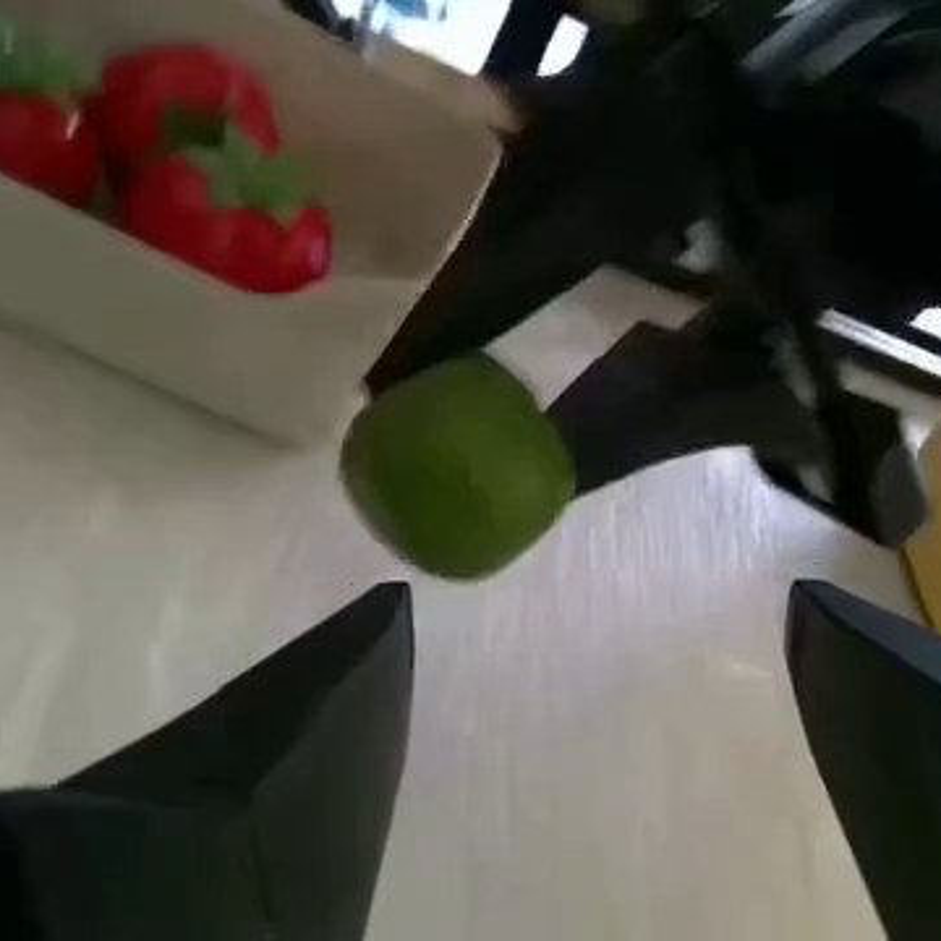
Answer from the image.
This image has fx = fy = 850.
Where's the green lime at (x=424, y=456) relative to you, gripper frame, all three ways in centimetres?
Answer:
Left 2.9 centimetres, then up 0.7 centimetres, then forward 4.1 centimetres
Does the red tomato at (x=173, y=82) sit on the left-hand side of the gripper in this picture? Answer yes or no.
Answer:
Yes
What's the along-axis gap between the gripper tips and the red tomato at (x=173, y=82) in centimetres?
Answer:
~22.3 centimetres
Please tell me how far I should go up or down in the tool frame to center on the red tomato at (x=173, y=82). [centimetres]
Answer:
Up 8.0 centimetres
